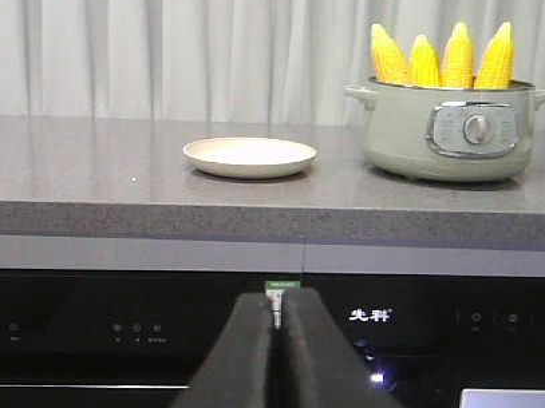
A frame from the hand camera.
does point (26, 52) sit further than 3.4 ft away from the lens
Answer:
yes
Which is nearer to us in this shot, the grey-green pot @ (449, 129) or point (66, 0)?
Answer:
the grey-green pot @ (449, 129)
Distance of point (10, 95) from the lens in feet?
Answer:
4.5 ft
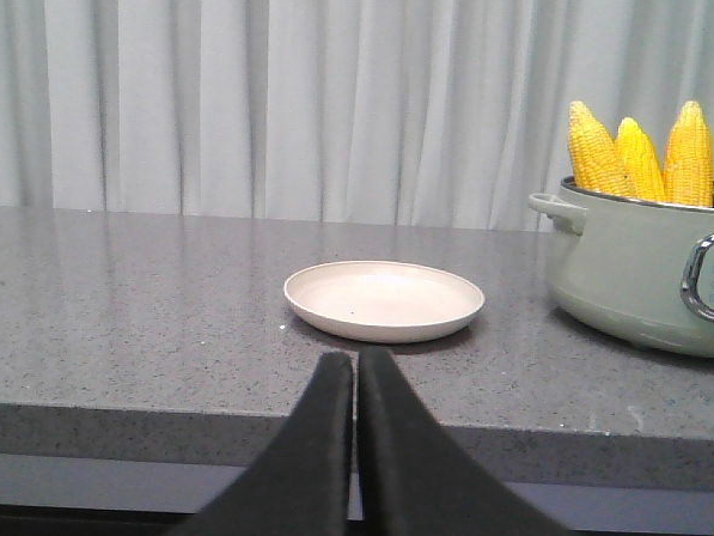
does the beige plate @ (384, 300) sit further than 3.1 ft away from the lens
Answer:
no
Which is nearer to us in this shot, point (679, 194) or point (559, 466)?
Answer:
point (559, 466)
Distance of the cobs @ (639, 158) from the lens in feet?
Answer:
2.1 ft
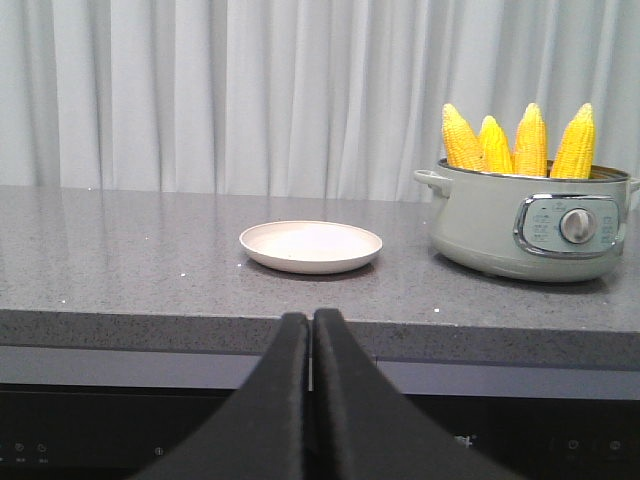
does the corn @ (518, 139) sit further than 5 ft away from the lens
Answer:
no
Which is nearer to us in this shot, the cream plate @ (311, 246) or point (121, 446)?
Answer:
point (121, 446)
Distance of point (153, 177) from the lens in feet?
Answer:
3.7 ft
